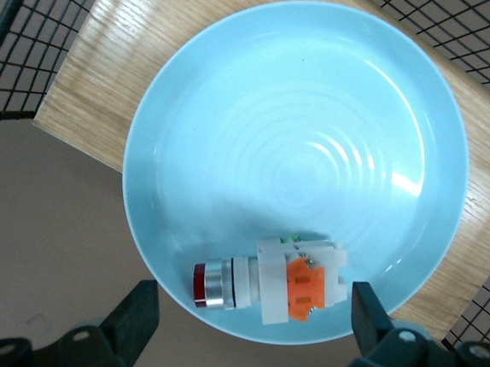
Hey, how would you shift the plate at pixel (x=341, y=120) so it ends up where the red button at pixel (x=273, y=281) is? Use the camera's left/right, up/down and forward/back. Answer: 3.9 cm left; 8.5 cm down; 1.9 cm back
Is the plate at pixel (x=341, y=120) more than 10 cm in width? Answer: yes
